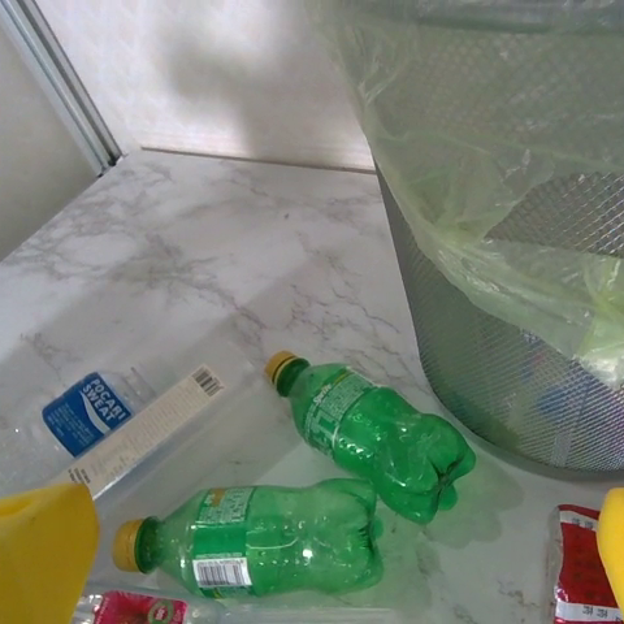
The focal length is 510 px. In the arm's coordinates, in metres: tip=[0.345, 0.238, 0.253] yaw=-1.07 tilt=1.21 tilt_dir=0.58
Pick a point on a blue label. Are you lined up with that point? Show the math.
Blue label: at (92, 416)
Going straight down, the gripper lands: below the picture
Gap right in the picture ≈ -0.217 m
Gap up in the picture ≈ 0.158 m
Picture right, in the arm's axes = (cos(yaw), sin(yaw)) = (cos(-1.07), sin(-1.07)) = (0.480, -0.877)
Picture up, in the arm's axes = (-sin(yaw), cos(yaw)) = (0.877, 0.480)
Move = gap right × picture right + gap up × picture up = -0.217 × (0.480, -0.877) + 0.158 × (0.877, 0.480) = (0.034, 0.266) m
New position = tip + move = (0.345, 0.238) + (0.034, 0.266) = (0.379, 0.504) m
Length of the move = √(0.034² + 0.266²) = 0.268 m
Lined up (within 0.02 m)? 0.268 ≥ 0.02, so no
